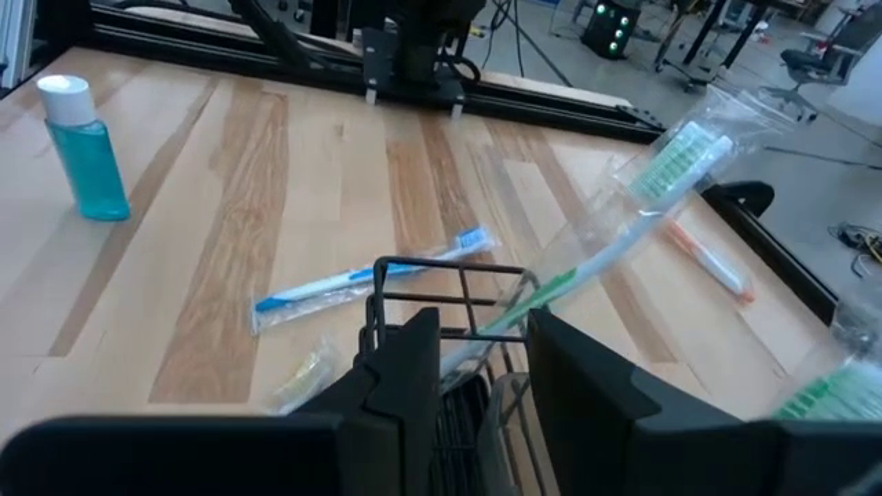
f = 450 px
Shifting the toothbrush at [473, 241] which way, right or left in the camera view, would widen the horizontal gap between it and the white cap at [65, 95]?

right

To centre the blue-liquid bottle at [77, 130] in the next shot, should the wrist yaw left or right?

left

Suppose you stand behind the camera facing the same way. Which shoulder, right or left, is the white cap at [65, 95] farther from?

right

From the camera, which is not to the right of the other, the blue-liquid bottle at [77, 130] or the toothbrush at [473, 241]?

the blue-liquid bottle

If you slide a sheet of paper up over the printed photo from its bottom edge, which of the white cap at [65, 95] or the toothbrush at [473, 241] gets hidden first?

the toothbrush

